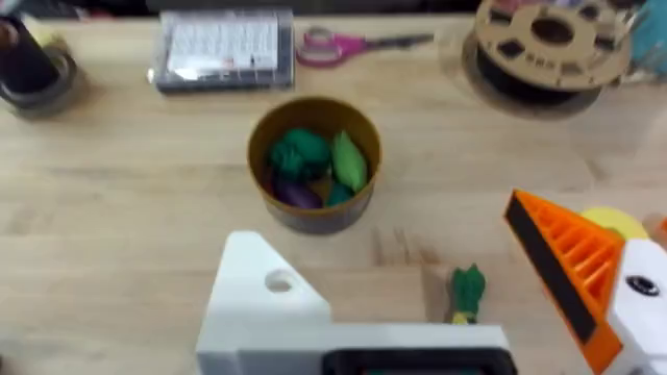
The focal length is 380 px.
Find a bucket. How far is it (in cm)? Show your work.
Location: (323, 115)
Edges: (293, 228), (329, 99)
Size in pixels = √((329 - 293)² + (228 - 99)²) = 134 px
True size ≈ 15.2 cm
Depth = focal length · true size / size in pixels = 380 · 15.2 / 134 = 43.1 cm
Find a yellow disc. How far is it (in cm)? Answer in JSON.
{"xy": [610, 218], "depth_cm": 44.1}
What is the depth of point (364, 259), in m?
0.437
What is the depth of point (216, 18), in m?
0.569
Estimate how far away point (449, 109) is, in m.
0.529
